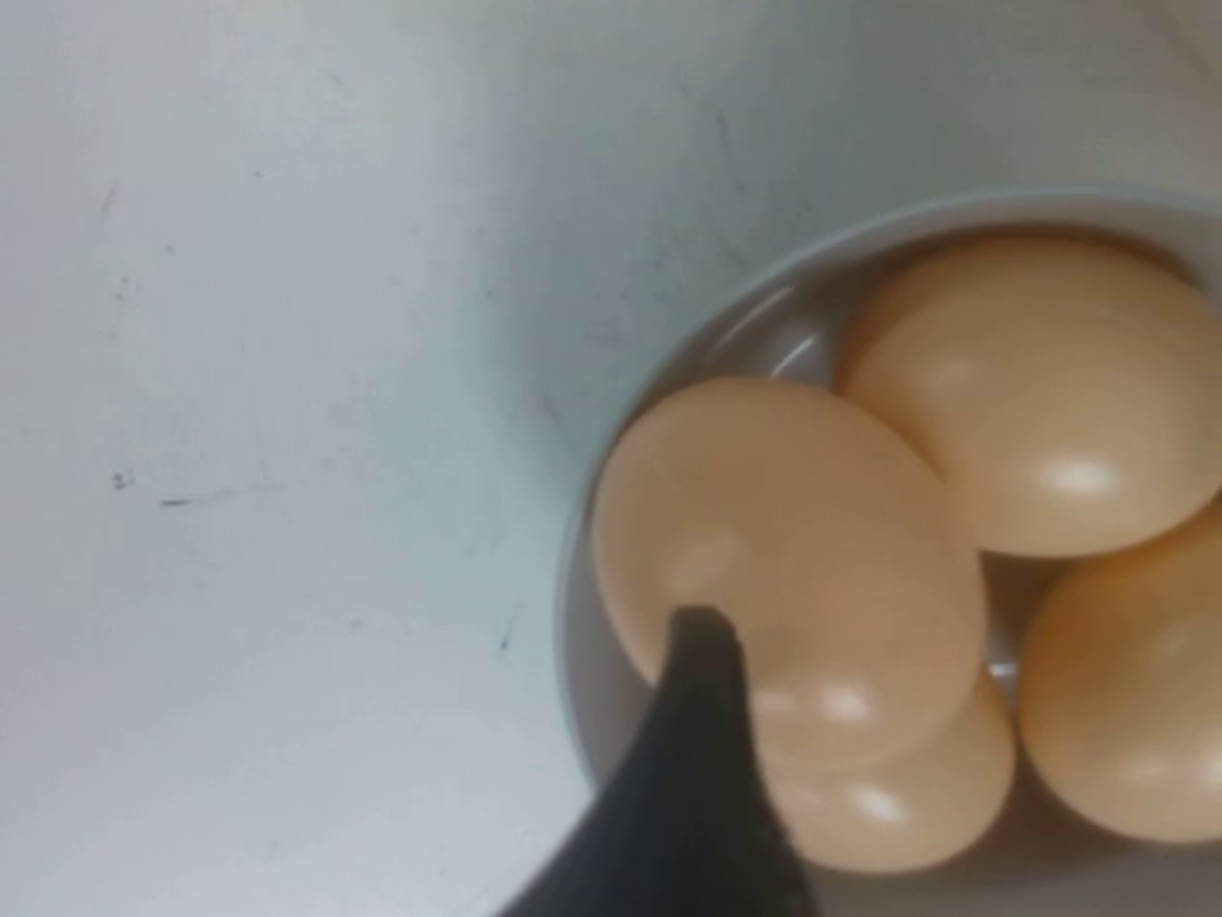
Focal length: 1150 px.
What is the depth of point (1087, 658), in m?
0.154
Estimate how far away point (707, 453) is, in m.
0.144
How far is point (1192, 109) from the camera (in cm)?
16.8
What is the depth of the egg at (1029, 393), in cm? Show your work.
Real span ≈ 4.2 cm
Edges: (1029, 235), (1029, 554)
Span in the image = 554 - 235 = 319 px
Distance = focal length * real span / span in the image = 1150 * 4.2 / 319 = 15.1 cm
